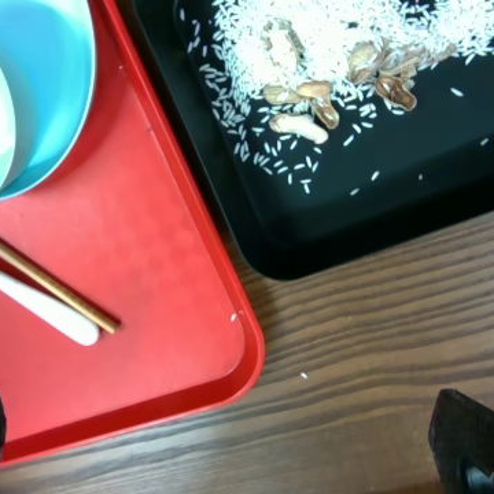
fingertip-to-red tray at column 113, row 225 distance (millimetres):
226
